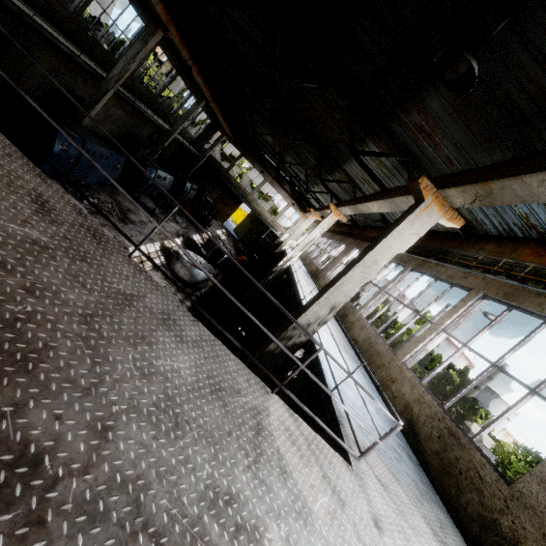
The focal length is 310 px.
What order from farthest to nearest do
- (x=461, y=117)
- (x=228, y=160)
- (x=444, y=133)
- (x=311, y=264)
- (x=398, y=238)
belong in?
(x=228, y=160) → (x=311, y=264) → (x=444, y=133) → (x=461, y=117) → (x=398, y=238)

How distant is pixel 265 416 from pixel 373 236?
17.1 metres

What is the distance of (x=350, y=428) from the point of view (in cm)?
404

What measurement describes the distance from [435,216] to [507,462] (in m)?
19.9

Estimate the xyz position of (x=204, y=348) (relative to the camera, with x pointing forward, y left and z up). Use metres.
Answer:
(2.63, 0.58, -0.63)

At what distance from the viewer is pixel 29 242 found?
1.91 meters

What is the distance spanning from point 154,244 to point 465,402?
85.0 ft

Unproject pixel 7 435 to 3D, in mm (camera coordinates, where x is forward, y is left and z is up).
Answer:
(1088, 928, -565)

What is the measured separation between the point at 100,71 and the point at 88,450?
782 inches

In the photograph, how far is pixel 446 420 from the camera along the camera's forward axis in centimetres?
577

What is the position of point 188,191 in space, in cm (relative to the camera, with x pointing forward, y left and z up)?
(2910, 797, 773)

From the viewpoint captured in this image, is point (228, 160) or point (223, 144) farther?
point (223, 144)

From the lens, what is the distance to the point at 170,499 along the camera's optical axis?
54.7 inches

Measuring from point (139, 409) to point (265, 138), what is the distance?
30.2m

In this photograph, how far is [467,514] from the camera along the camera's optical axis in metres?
4.45

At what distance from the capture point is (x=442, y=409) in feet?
20.1

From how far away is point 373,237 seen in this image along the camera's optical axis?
18.0 metres

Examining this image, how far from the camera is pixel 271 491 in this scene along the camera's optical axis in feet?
6.39

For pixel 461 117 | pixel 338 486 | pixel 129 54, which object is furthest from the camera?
pixel 129 54

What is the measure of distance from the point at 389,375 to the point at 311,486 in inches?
247

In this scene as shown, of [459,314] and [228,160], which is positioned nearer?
[459,314]

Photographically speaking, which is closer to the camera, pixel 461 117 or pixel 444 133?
pixel 461 117

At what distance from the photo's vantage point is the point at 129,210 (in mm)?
16347
